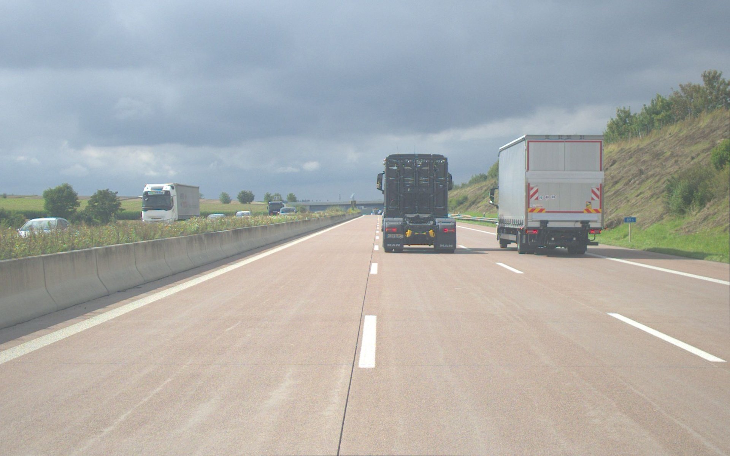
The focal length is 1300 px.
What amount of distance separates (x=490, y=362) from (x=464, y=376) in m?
1.19

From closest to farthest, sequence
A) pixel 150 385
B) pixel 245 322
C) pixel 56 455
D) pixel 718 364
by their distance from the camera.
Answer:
pixel 56 455 → pixel 150 385 → pixel 718 364 → pixel 245 322

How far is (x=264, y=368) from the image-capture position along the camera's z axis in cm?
1233

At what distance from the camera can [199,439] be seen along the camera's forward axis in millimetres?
8591

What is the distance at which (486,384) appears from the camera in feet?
37.4

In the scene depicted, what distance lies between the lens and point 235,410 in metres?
9.79

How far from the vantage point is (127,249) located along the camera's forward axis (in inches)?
948

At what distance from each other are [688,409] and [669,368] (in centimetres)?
243

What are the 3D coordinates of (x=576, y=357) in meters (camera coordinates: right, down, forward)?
(2.20, 1.38, 13.44)

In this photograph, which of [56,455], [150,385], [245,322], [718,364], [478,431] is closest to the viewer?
[56,455]

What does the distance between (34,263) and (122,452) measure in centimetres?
1023

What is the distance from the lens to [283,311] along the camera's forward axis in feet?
61.8

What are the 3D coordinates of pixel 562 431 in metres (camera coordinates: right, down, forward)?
(1.37, 1.42, 8.95)

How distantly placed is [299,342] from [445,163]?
111 ft

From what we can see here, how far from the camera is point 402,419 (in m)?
9.45

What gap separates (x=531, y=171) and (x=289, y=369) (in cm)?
2929

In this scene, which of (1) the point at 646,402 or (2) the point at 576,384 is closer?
(1) the point at 646,402

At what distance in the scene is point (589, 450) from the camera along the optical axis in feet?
27.4

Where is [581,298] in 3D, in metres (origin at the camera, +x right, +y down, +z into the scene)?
(3.70, 1.26, 22.00)

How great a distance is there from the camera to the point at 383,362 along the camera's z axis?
42.3ft

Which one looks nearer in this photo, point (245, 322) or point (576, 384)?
point (576, 384)

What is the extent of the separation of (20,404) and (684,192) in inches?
2412

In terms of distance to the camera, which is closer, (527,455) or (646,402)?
(527,455)
